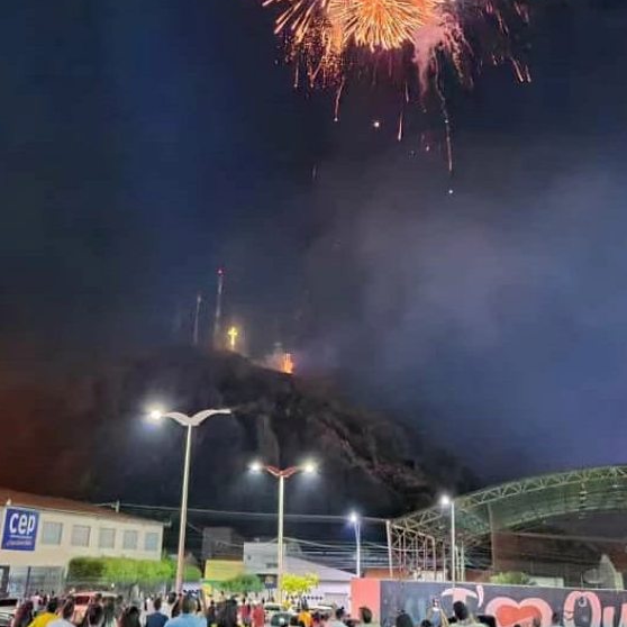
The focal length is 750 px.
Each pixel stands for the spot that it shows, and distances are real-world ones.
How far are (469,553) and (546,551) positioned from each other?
1105 centimetres

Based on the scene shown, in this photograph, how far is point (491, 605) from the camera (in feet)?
64.8

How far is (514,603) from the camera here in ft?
64.0

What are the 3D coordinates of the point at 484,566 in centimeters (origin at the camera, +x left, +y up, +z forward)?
(-1432, -2118, 6405)

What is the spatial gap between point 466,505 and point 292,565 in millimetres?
22888

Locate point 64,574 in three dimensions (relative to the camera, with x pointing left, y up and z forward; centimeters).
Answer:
(1137, -1191, 3471)

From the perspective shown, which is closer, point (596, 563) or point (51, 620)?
point (51, 620)

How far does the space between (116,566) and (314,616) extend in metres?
21.1

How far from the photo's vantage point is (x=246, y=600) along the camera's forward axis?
26.7m

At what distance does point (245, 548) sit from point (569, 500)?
2866 centimetres

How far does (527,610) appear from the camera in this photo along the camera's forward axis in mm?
19317

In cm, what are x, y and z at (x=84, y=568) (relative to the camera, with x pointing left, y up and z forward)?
(1096, -1218, 3642)

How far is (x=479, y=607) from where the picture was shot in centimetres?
1984

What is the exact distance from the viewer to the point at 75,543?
3787 cm

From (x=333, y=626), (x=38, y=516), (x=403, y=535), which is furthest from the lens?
(x=403, y=535)

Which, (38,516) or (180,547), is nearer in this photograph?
(180,547)

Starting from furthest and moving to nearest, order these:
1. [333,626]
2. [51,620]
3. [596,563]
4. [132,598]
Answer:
[596,563] → [132,598] → [333,626] → [51,620]

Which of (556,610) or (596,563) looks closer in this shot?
(556,610)

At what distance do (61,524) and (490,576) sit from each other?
23611 millimetres

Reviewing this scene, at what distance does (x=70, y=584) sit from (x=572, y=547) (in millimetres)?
37845

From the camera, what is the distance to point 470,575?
180 ft

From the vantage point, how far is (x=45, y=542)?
118 ft

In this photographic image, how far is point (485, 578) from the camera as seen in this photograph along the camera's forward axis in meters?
46.8
